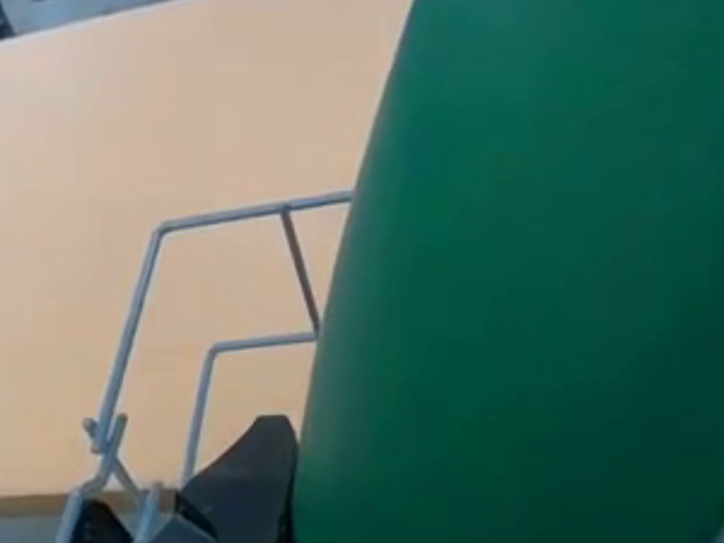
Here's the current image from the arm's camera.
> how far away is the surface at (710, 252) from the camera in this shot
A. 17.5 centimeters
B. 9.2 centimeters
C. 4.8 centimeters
C. 4.8 centimeters
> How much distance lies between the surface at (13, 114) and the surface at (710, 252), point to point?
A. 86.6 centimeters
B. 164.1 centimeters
A. 86.6 centimeters
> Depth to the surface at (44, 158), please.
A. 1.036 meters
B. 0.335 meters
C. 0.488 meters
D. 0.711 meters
D. 0.711 meters
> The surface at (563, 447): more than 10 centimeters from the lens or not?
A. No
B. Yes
A. No
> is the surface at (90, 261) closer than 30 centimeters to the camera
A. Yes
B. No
B. No
